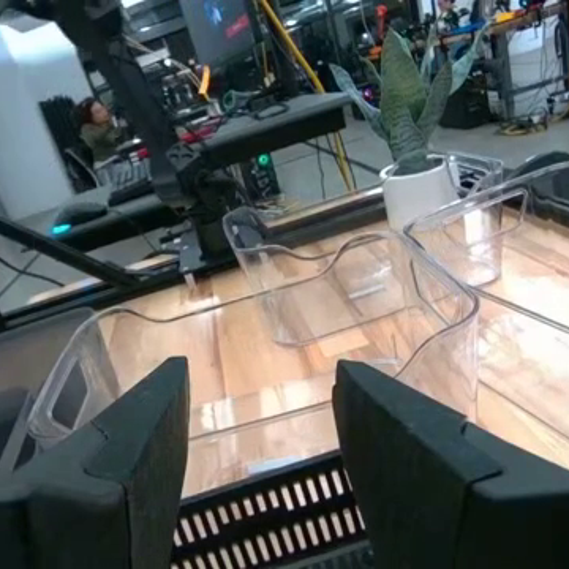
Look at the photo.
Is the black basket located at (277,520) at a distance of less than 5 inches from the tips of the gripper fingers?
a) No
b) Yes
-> a) No
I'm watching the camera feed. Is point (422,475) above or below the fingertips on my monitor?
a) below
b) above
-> a) below
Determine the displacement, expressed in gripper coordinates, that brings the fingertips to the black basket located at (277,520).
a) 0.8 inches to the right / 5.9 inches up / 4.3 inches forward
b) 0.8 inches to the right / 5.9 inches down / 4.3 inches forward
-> b) 0.8 inches to the right / 5.9 inches down / 4.3 inches forward
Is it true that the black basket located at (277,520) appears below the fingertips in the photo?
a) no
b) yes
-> b) yes
